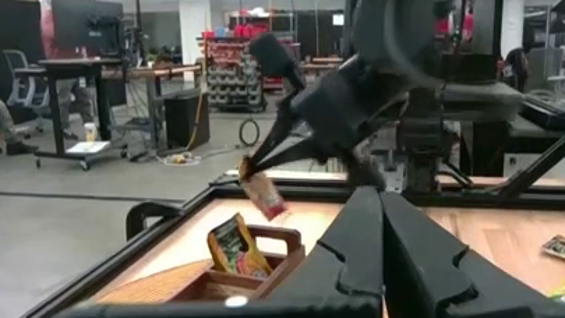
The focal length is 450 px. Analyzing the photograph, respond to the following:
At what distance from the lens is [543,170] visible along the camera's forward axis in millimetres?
665

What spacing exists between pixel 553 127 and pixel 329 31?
3.779 m

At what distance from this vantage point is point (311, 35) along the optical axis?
4616 mm

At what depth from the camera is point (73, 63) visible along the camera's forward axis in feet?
12.559

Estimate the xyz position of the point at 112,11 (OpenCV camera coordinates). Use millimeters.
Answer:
(-1491, -1309, 4144)

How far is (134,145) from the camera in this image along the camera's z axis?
409.4 centimetres

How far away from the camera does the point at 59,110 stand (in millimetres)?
3902

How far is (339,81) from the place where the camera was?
13.30 inches

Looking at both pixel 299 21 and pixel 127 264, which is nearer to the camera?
pixel 127 264

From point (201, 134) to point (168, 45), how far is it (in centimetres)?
131.7

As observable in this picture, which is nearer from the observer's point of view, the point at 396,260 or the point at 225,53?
the point at 396,260

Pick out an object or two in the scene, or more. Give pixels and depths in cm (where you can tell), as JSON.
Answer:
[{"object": "packet", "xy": [262, 194]}, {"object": "tray", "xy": [242, 279], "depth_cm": 48.6}]

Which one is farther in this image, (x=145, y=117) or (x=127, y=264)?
(x=145, y=117)

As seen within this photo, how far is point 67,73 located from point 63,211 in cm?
144.7

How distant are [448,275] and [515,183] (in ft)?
2.336

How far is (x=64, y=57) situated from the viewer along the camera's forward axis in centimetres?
388.6

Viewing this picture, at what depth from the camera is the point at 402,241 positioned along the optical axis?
7.9cm

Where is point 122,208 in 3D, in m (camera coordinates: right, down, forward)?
(-0.949, 0.292, 2.884)
